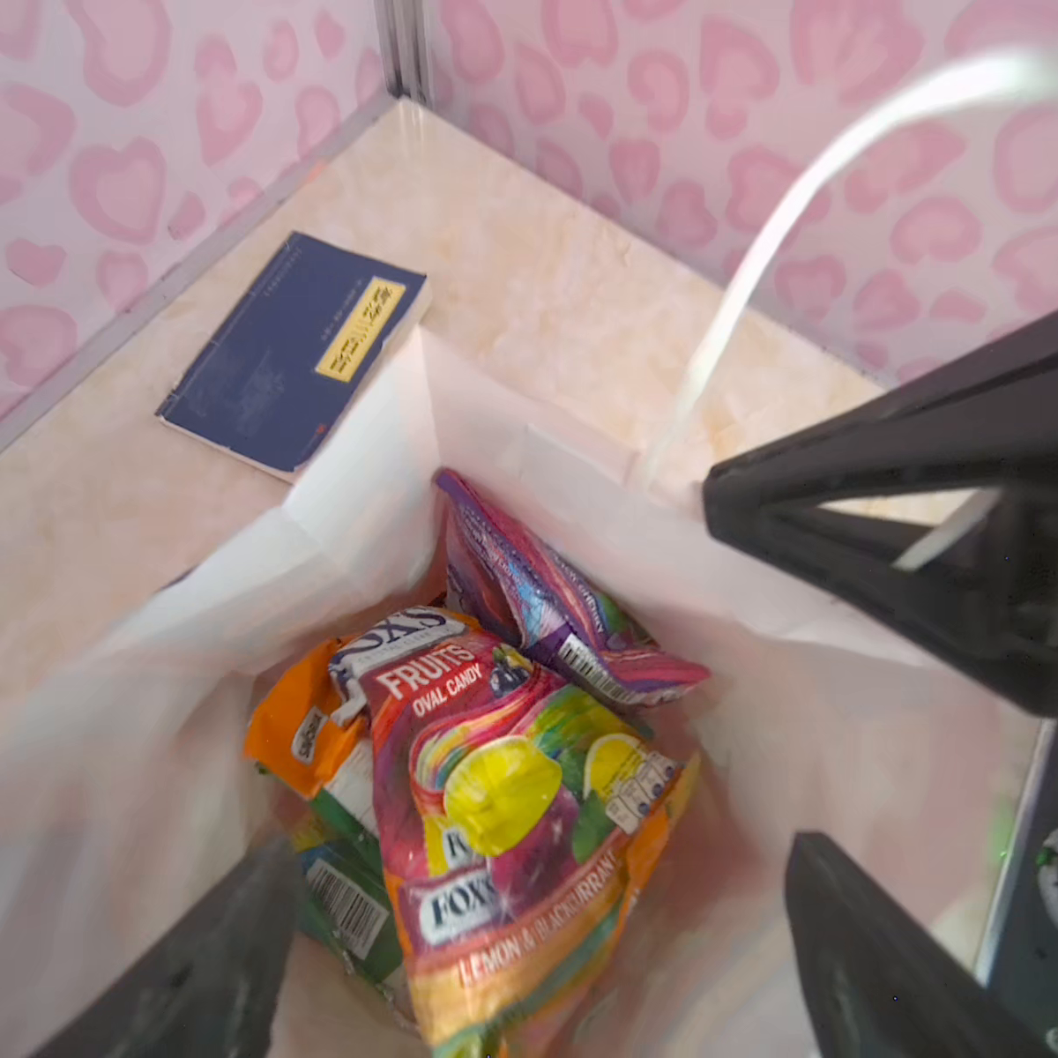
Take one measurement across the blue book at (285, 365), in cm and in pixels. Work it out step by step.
True size ≈ 18.4 cm
Edges: (223, 449), (368, 257)
Size in the image = sqrt((368 - 223)^2 + (449 - 257)^2) = 241 px
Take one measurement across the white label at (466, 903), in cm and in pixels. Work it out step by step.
True size ≈ 2.2 cm
Edges: (420, 924), (495, 891)
Size in the image = sqrt((495 - 420)^2 + (924 - 891)^2) = 82 px
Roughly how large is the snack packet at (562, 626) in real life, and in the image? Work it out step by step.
True size ≈ 10.8 cm
Edges: (444, 535), (661, 702)
Size in the image = sqrt((661 - 444)^2 + (702 - 535)^2) = 274 px
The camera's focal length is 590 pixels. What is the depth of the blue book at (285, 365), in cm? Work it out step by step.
Distance from the camera = focal length * true size / size in the image = 590 * 18.4 / 241 = 45.0 cm
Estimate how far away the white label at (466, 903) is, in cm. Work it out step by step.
Distance from the camera = focal length * true size / size in the image = 590 * 2.2 / 82 = 15.8 cm
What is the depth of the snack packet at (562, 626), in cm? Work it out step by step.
Distance from the camera = focal length * true size / size in the image = 590 * 10.8 / 274 = 23.3 cm
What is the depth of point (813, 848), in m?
0.087
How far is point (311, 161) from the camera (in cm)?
55.1
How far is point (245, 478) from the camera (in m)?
0.426
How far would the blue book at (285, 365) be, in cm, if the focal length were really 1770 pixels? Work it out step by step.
Distance from the camera = focal length * true size / size in the image = 1770 * 18.4 / 241 = 135.1 cm
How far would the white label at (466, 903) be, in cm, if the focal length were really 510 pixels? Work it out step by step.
Distance from the camera = focal length * true size / size in the image = 510 * 2.2 / 82 = 13.7 cm
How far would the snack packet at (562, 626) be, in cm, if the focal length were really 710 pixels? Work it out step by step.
Distance from the camera = focal length * true size / size in the image = 710 * 10.8 / 274 = 28.0 cm
